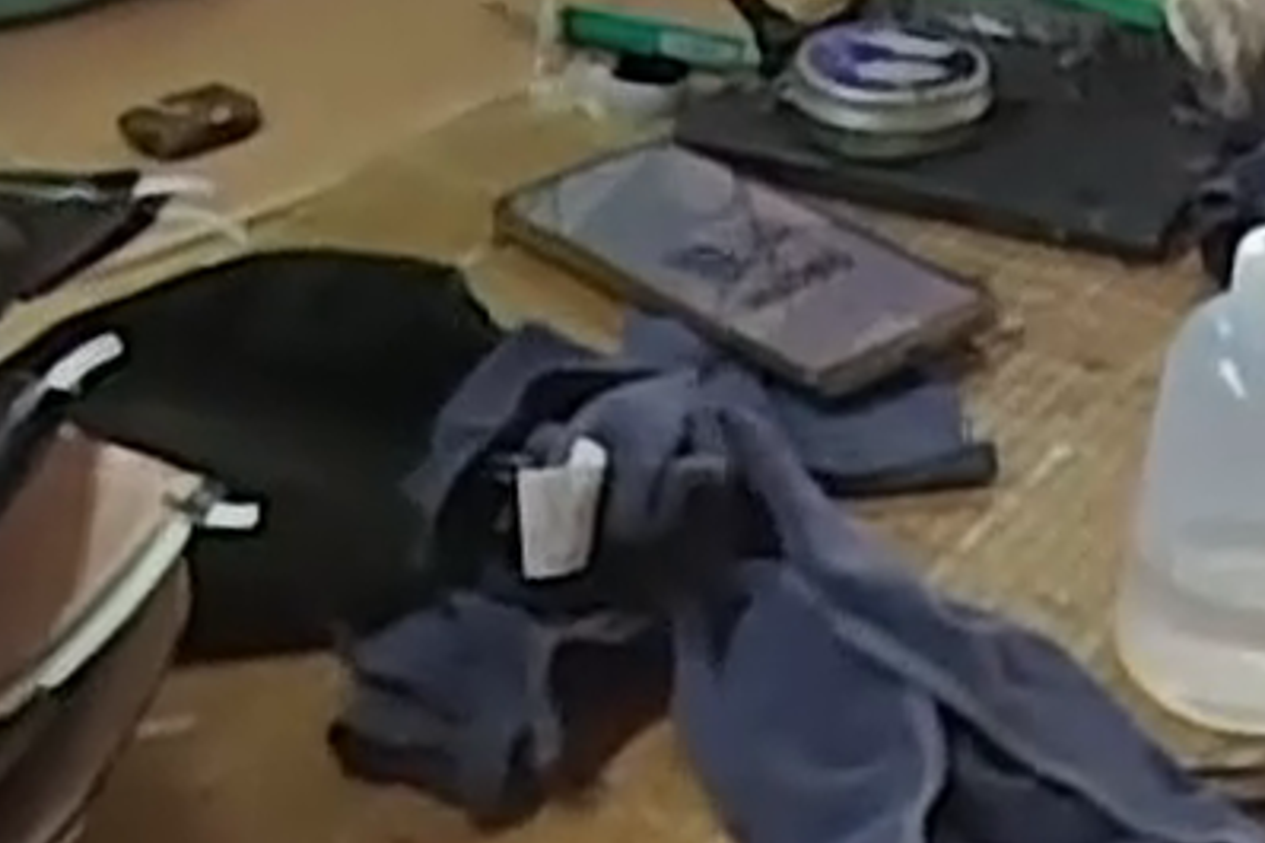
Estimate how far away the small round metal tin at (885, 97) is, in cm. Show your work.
Edge pixels: (777, 88), (994, 88)
Physical span ≈ 7.6 cm
Span in pixels = 994 - 777 = 217 px
Focal length ≈ 2470 px
Depth = focal length · physical span / span in pixels = 2470 · 7.6 / 217 = 86.5 cm
